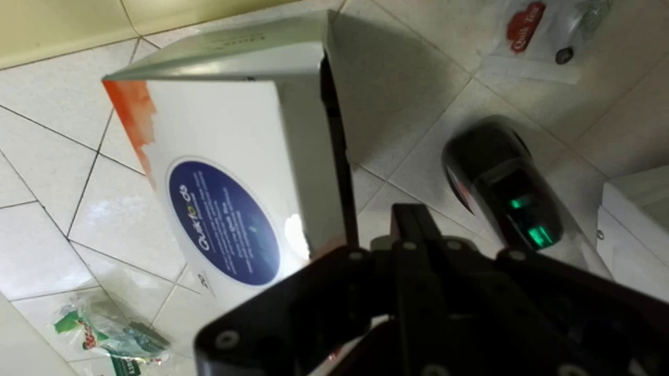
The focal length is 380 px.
Along the viewing direction, how far away is pixel [587, 138]? 314 mm
If you measured from the camera, would pixel [512, 38] or pixel [490, 284] be closer? pixel [490, 284]
need distance pixel [587, 138] to pixel [529, 45] 101 mm
What is the distance between the camera and pixel [647, 256]? 280 mm
How far is pixel [108, 296] from me, looking through this camera? 408 mm
What depth would a depth sensor at the camera report for pixel [305, 184]? 149 mm
